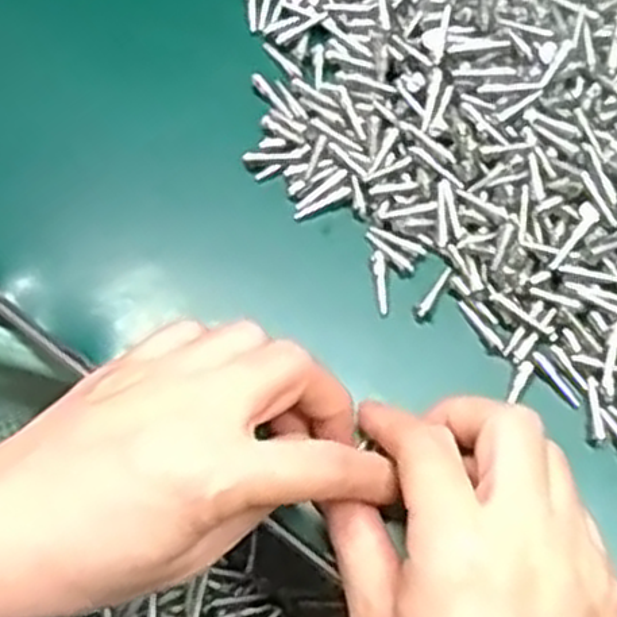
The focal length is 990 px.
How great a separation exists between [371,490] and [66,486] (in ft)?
0.304

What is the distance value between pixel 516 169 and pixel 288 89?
0.101 m

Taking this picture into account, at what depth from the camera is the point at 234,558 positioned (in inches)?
17.34

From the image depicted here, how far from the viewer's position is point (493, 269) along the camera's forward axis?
366 mm

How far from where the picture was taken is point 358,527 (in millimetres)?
324

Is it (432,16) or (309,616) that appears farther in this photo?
(309,616)

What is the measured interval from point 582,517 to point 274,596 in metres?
0.175

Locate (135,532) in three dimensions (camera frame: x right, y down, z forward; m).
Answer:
(-0.049, 0.064, 0.289)

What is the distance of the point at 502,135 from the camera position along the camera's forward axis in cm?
37.2

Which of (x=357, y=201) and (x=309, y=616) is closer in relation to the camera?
(x=357, y=201)

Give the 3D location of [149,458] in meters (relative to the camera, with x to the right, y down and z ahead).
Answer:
(-0.046, 0.044, 0.294)

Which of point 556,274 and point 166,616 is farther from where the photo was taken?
point 166,616

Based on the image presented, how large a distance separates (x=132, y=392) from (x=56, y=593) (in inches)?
2.44

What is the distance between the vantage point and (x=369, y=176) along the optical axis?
38.7cm

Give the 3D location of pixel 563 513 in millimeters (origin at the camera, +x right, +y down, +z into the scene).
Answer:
(79, 63, 302)

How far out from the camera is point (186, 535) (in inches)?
11.58

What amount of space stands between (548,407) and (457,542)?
0.283ft

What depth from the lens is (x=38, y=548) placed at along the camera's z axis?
11.31 inches

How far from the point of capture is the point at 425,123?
1.268ft

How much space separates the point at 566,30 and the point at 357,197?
0.353 feet

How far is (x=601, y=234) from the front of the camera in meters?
0.363
